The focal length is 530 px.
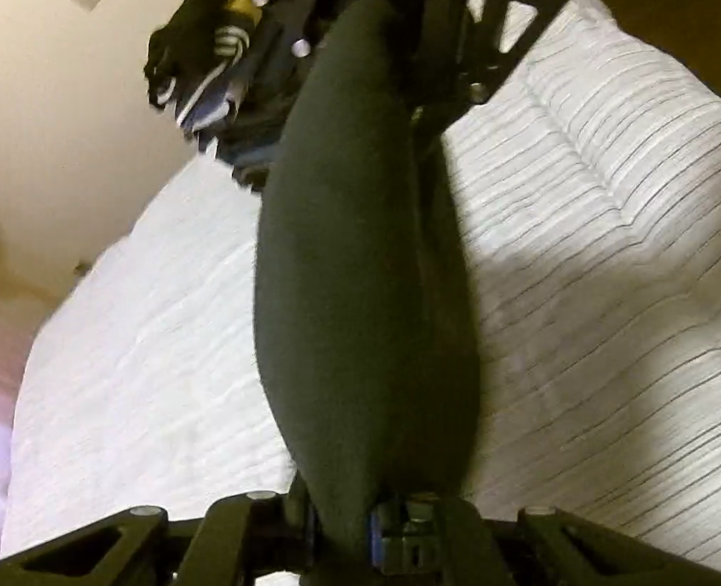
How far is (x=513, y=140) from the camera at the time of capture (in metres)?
0.536

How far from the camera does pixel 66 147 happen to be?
1.875 meters

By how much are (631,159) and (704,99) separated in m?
0.101

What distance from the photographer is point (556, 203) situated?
46.2 cm

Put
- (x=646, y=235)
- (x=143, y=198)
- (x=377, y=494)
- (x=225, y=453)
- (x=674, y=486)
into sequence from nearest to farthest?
(x=377, y=494) < (x=674, y=486) < (x=646, y=235) < (x=225, y=453) < (x=143, y=198)

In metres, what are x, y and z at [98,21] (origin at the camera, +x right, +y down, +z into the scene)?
(-0.926, -1.010, 1.579)

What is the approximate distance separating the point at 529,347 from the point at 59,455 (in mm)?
901

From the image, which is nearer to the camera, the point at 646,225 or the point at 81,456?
the point at 646,225

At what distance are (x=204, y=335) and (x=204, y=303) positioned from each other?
59 mm

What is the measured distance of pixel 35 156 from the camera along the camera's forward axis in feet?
6.067

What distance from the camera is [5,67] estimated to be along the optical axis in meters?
1.554

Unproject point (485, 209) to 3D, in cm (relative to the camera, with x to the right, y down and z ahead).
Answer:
(12.3, -8.5, 51.6)

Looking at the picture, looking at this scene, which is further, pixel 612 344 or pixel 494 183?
pixel 494 183

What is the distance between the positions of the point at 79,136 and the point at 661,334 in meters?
2.129

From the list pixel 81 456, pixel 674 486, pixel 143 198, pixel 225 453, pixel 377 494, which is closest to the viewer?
pixel 377 494

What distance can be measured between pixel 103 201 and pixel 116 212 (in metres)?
0.084

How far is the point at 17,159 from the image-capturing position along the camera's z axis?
182.9 centimetres

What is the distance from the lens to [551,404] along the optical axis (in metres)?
0.368

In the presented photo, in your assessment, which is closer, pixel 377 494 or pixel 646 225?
pixel 377 494

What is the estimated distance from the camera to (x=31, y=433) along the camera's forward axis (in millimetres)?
1052

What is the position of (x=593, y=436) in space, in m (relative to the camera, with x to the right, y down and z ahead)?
(0.162, 0.096, 0.336)

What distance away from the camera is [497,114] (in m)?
0.573

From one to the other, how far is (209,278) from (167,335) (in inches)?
4.33
